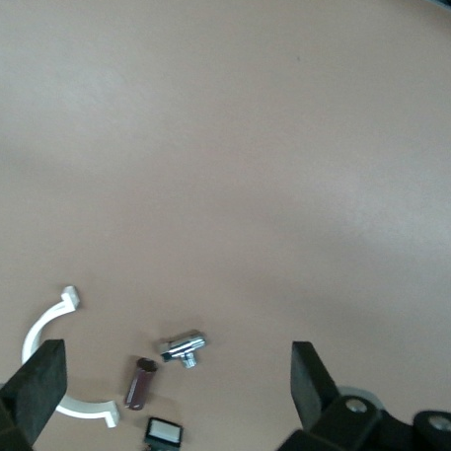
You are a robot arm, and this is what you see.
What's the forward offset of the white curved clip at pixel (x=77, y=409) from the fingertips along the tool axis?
0.330 meters.
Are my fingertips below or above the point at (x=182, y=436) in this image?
Above.
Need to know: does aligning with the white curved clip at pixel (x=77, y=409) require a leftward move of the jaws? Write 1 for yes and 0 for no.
1
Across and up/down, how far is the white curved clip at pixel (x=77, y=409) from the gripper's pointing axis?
Left 0.159 meters, then down 0.225 meters.
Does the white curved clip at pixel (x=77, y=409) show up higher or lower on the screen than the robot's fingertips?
Lower.
